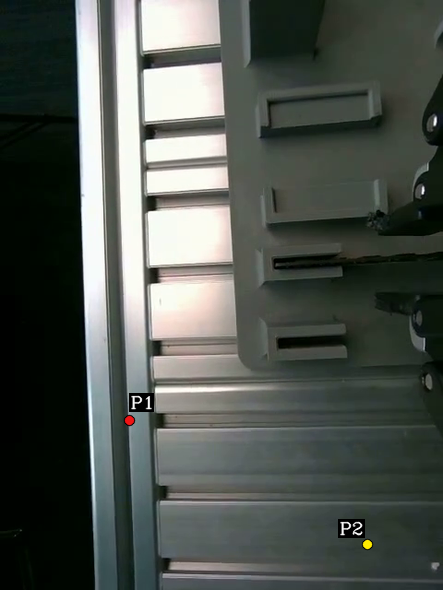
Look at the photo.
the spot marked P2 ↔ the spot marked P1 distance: 0.14 m
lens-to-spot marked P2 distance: 0.19 m
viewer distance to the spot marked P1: 0.20 m
